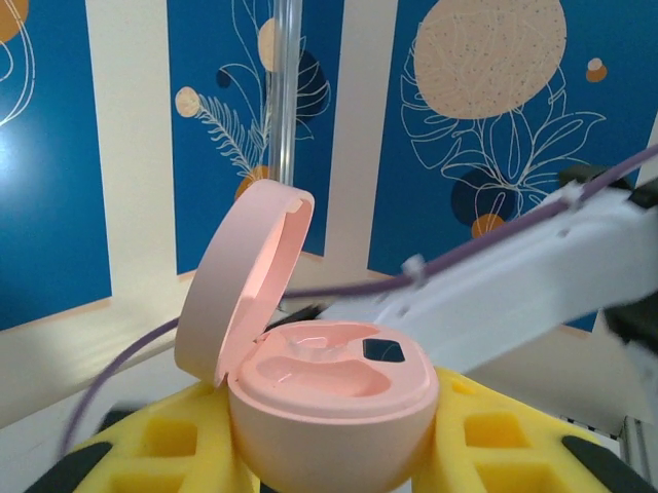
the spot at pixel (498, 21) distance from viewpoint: 644 mm.
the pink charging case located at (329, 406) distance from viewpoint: 60 mm.
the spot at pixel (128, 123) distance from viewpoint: 611 mm.
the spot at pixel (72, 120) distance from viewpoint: 546 mm.
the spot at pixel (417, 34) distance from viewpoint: 714 mm.
